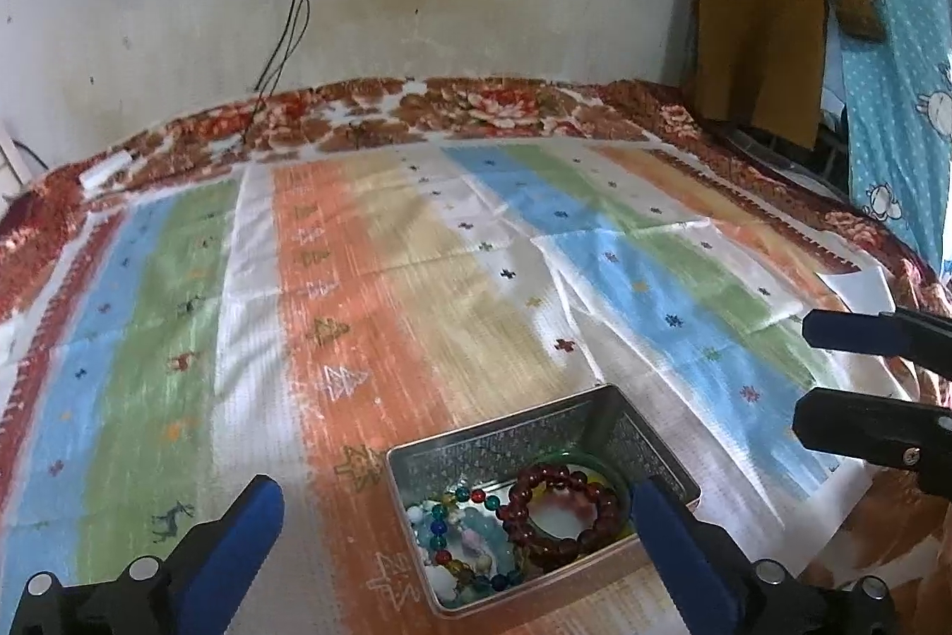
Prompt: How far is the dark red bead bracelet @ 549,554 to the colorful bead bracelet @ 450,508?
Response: Straight line: 0.065 m.

